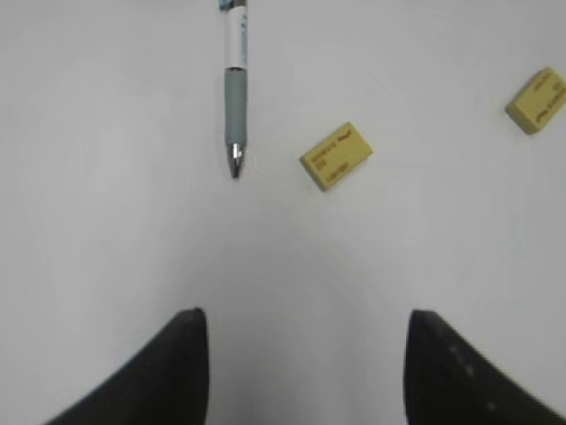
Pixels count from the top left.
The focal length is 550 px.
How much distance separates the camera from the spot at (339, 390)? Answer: Around 28.1 cm.
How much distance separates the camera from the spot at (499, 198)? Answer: Around 30.4 cm.
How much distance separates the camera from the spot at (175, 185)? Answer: Around 27.7 cm.
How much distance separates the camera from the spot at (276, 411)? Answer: Around 27.6 cm.
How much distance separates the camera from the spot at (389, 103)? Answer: Around 29.9 cm.
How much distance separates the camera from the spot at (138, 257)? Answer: Around 27.2 cm.
